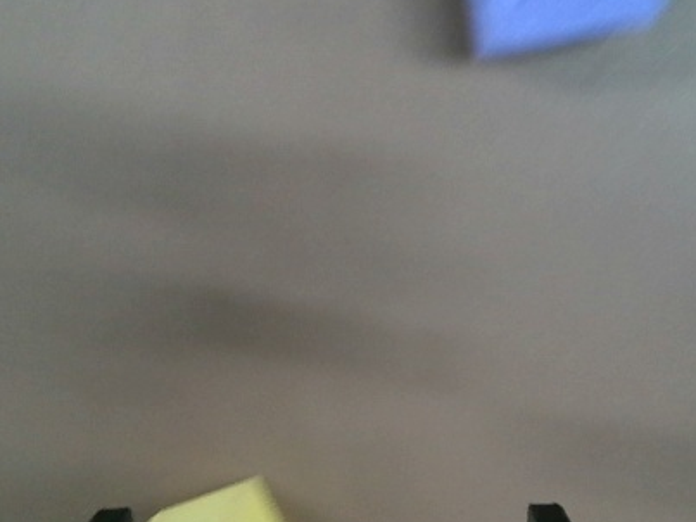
Estimate the distance from the camera to the spot at (159,303).

roughly 337 mm

Estimate the distance from the camera to the spot at (6,229).

roughly 338 mm

Estimate the distance from the camera to the spot at (228,152).

roughly 315 mm

